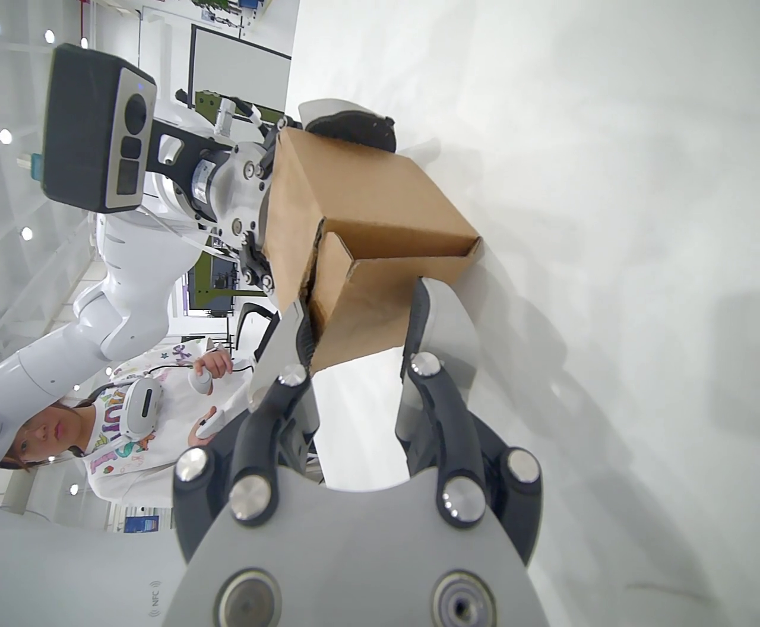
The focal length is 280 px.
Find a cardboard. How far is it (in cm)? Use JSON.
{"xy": [357, 222], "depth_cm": 11.0}
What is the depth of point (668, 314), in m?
0.081
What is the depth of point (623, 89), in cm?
8.9
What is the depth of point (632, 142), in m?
0.088
